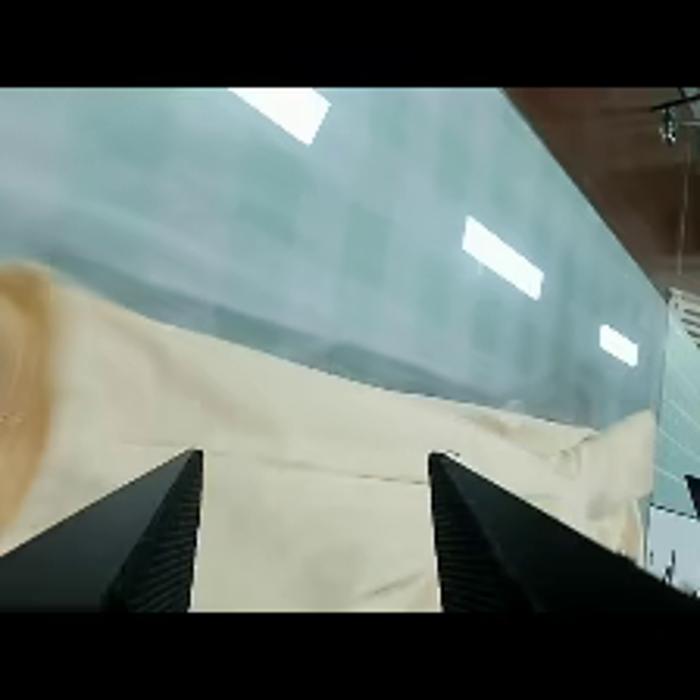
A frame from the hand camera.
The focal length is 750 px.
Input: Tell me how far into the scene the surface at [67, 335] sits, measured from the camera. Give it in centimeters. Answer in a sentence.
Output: The surface at [67, 335] has a depth from the camera of 24.2 centimeters.
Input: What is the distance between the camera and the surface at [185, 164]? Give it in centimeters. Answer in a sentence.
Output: The estimated depth of the surface at [185, 164] from the camera is 28.5 centimeters.
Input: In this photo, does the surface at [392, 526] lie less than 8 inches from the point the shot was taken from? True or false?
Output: false
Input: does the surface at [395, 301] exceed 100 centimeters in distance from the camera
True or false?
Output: false
